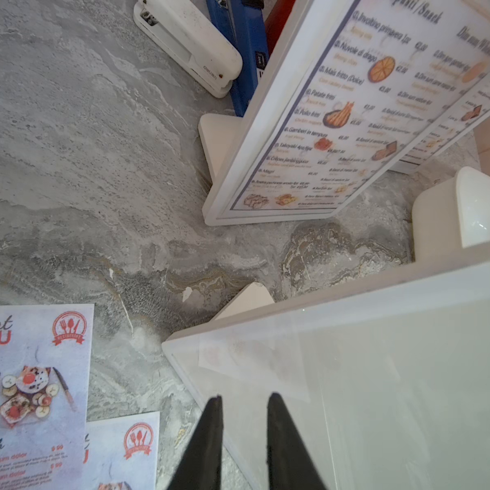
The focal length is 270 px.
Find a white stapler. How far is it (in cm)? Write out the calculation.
Location: (171, 21)
Opposite edges: (172, 57), (208, 20)
Apparent size = sqrt((208 - 172)^2 + (57 - 20)^2) = 52 px
Physical size ≈ 4.5 cm
Distance = focal length * physical size / apparent size = 270 * 4.5 / 52 = 23.4 cm
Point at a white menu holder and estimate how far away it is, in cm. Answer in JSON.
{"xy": [433, 368], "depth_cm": 9.2}
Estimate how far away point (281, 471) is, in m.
0.064
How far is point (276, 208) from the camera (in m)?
0.261
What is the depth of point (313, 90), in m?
0.151
